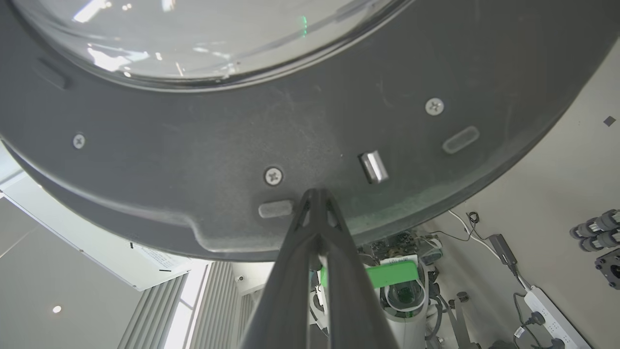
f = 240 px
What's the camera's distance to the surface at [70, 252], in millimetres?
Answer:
748mm
